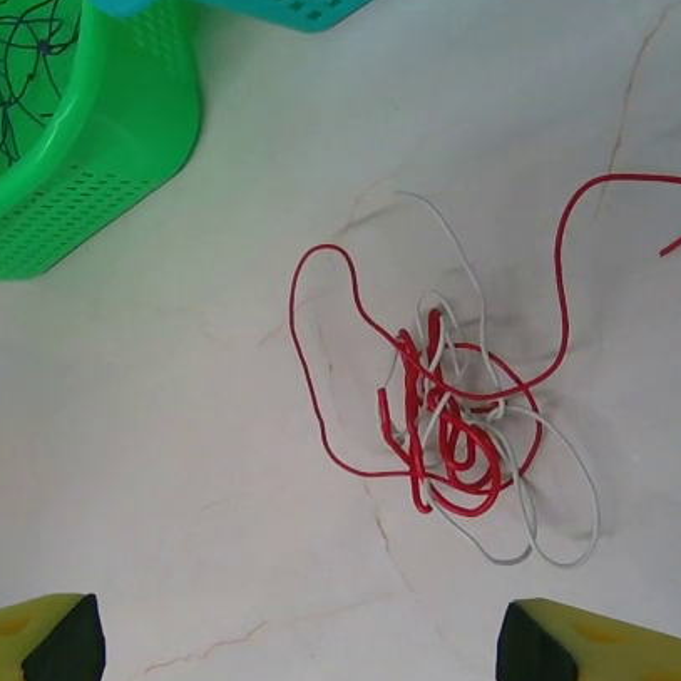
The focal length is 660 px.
Give the end-effector-frame move to the green basket seen at [96, 144], all three parts. Give it in millimeters.
left: 96 mm; up: 38 mm; forward: 258 mm
